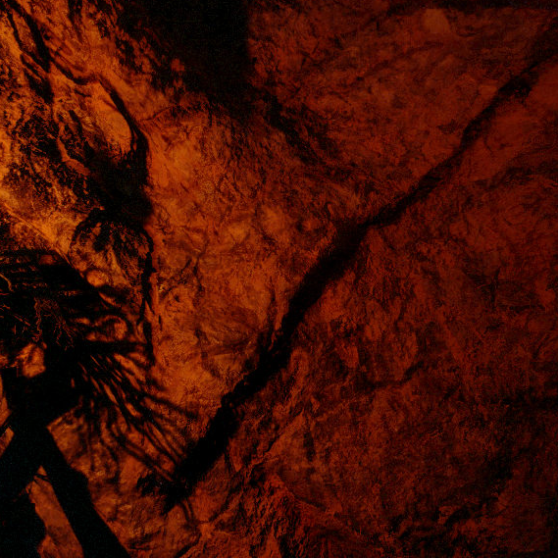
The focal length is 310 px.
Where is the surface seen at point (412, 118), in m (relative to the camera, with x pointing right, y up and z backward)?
(0.68, 0.82, -1.63)

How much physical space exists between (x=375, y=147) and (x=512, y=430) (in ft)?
4.83

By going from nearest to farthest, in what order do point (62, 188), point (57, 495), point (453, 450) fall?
1. point (453, 450)
2. point (62, 188)
3. point (57, 495)

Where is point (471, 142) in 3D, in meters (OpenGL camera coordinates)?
(0.92, 0.66, -1.55)

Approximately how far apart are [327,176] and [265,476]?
5.32 ft

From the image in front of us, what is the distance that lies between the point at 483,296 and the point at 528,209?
0.44 metres

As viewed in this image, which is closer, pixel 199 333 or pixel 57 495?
pixel 199 333

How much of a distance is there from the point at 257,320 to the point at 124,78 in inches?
54.3

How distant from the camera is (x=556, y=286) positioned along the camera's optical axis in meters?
1.43

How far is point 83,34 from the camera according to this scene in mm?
1459

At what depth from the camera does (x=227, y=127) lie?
1651 millimetres

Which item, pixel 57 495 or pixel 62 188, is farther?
pixel 57 495

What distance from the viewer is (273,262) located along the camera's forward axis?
162 centimetres

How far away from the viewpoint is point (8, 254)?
5.54 ft

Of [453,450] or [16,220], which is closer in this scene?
[453,450]

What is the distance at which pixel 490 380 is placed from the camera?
143cm

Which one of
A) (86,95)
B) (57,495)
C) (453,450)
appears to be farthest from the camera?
(57,495)

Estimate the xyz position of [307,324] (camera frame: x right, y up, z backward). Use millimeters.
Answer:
(140, -226, -1571)

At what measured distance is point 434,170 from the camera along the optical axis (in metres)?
1.59

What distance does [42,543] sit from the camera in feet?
7.09

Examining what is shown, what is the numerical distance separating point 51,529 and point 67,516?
221 millimetres

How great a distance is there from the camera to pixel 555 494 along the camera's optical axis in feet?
4.37

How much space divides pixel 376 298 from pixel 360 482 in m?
0.87
